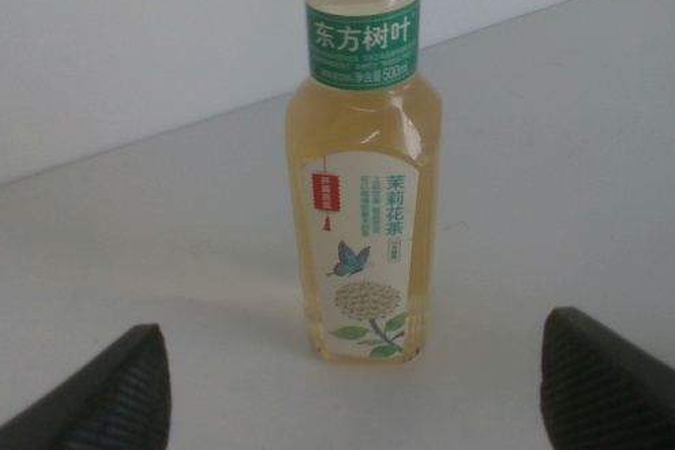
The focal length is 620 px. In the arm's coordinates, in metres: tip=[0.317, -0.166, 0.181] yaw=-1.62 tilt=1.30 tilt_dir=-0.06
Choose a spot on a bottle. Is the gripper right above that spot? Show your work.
Bottle: pixel (363, 111)
Spot straight below the gripper: below the picture
Offset right in the picture ~ 0.006 m
Offset up in the picture ~ 0.115 m
Picture right, in the arm's axes = (cos(yaw), sin(yaw)) = (cos(-1.62), sin(-1.62)) = (-0.049, -0.999)
Picture up, in the arm's axes = (-sin(yaw), cos(yaw)) = (0.999, -0.049)
Move = offset right * picture right + offset up * picture up = 0.006 * (-0.049, -0.999) + 0.115 * (0.999, -0.049) = (0.115, -0.012) m
New position = tip + move = (0.317, -0.166) + (0.115, -0.012) = (0.432, -0.178) m
Distance to move = sqrt(0.115**2 + (-0.012)**2) = 0.116 m
Lined up (within 0.02 m)? 0.116 >= 0.02, so no
